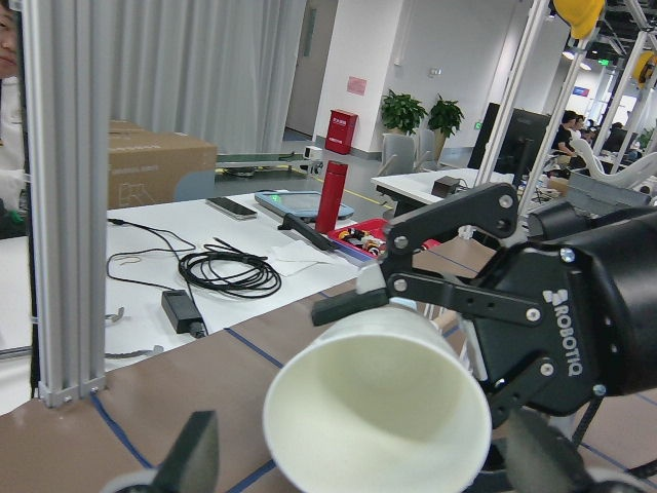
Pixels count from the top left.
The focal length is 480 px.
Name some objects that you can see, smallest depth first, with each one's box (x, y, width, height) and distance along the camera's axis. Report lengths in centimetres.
- black power adapter: [161, 290, 45, 48], 86.0 cm
- black coiled cable: [179, 237, 102, 62], 108.8 cm
- red bottle: [315, 161, 33, 72], 142.2 cm
- smartphone: [206, 197, 51, 23], 147.3 cm

